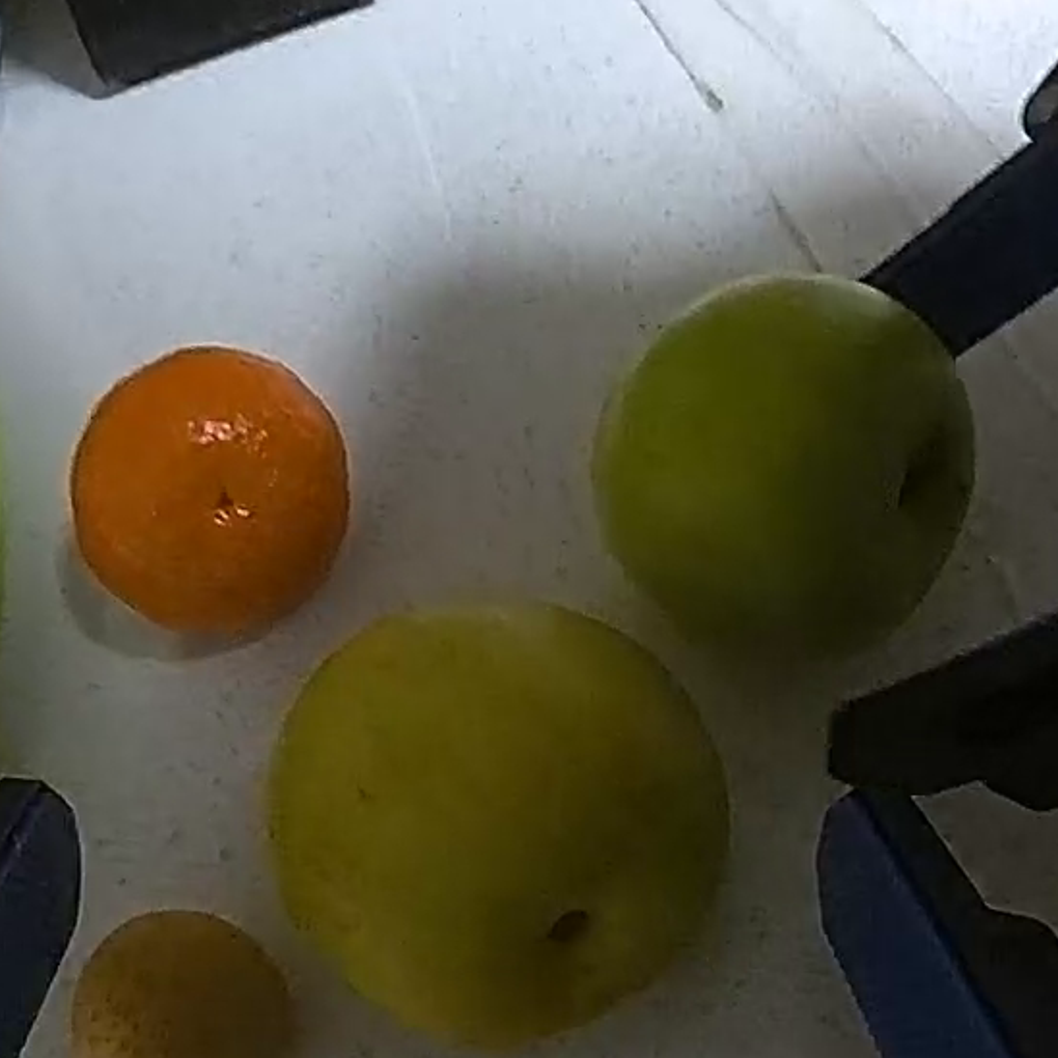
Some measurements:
From where the picture was taken, the green fruit @ column 499, row 798 is about 0.110 m away.
From where the picture was taken, the orange @ column 209, row 493 is about 0.158 m away.
The green fruit @ column 499, row 798 is approximately 0.048 m in width.
The real-world width of the orange @ column 209, row 493 is close to 0.040 m.
In the real scene, the orange @ column 209, row 493 and the green fruit @ column 499, row 798 are separated by 0.068 m, point to point.
